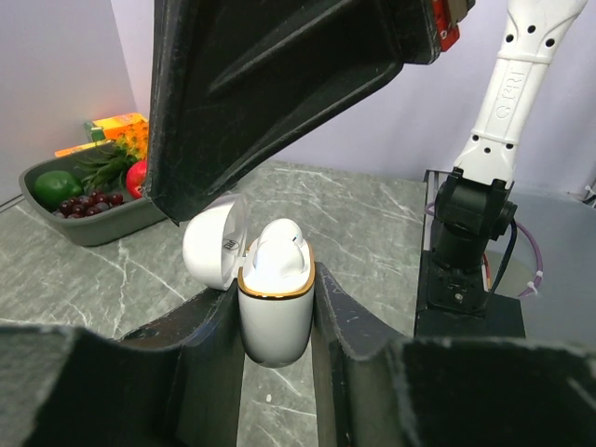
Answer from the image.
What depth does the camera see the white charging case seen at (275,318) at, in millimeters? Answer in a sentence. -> The white charging case seen at (275,318) lies at roughly 97 millimeters from the camera.
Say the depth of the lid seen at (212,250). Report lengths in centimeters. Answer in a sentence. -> The z-distance from the camera to the lid seen at (212,250) is 10.1 centimeters.
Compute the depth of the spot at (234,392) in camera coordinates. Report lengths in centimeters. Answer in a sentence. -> The camera sees the spot at (234,392) at a depth of 10.9 centimeters.
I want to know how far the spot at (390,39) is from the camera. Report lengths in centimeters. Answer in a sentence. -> Looking through the camera, the spot at (390,39) is about 9.9 centimeters away.
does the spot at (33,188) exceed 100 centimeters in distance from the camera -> no
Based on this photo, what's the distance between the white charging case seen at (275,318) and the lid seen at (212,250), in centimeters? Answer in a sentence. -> The distance separating the white charging case seen at (275,318) and the lid seen at (212,250) is roughly 2.5 centimeters.
